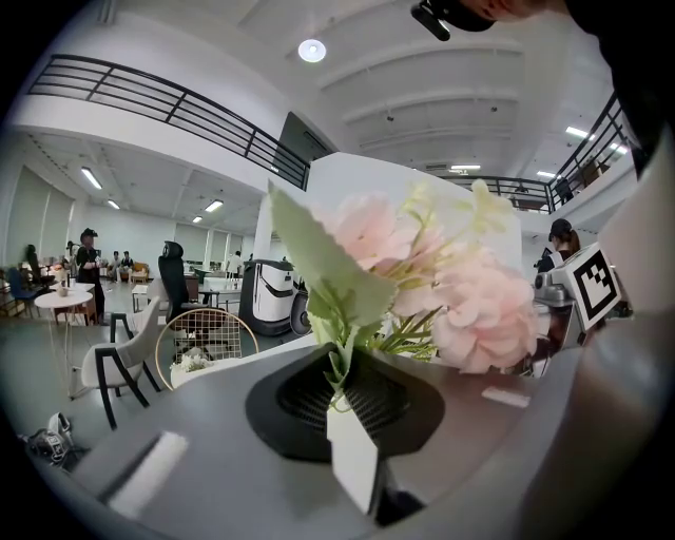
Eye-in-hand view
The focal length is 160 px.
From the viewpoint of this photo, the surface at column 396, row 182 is 2.5 m away.
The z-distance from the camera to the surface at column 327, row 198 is 3.3 m.
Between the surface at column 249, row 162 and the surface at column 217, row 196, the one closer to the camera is the surface at column 249, row 162.
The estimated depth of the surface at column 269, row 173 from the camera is 2.8 m.
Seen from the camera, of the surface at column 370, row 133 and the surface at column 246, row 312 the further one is the surface at column 370, row 133.
